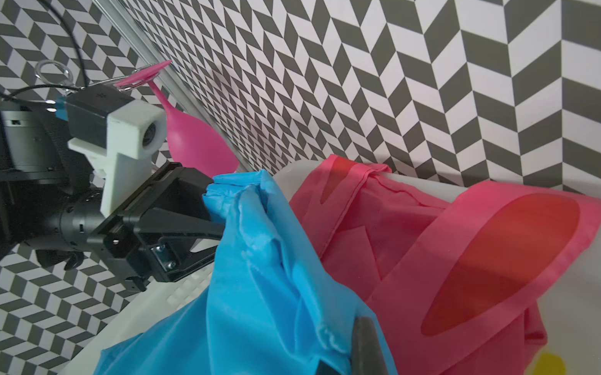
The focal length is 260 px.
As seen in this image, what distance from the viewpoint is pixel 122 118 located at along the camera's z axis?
7.38 inches

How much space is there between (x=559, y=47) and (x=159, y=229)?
273 millimetres

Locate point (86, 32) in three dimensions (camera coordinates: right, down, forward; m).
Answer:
(-0.413, -0.283, 0.523)

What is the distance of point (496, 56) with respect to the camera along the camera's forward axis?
0.140 meters

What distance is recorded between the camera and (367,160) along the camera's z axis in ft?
0.994

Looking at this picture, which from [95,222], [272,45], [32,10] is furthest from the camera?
[32,10]

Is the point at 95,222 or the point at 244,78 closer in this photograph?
the point at 95,222

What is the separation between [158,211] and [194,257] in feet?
0.167

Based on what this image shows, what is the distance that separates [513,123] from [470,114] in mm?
26

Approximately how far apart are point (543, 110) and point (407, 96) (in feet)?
0.289

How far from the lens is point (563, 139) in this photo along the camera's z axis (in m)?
0.146

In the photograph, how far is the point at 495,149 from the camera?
7.18 inches

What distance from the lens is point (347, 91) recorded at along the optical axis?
24.6 centimetres

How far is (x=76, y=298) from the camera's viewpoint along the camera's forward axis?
590mm

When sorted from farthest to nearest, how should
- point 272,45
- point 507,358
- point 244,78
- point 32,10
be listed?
point 32,10 > point 244,78 > point 272,45 > point 507,358

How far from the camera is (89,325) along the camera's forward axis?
0.609 metres

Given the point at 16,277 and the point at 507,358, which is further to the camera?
the point at 16,277

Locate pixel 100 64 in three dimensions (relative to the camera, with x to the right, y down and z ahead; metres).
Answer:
(-0.403, -0.234, 0.547)

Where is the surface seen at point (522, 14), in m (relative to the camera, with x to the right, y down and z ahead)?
(0.113, -0.082, 0.119)

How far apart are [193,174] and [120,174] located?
0.221 ft

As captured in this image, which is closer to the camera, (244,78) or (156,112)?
(156,112)

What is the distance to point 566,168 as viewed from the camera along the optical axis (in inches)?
6.15

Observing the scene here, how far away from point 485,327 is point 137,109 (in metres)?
0.260
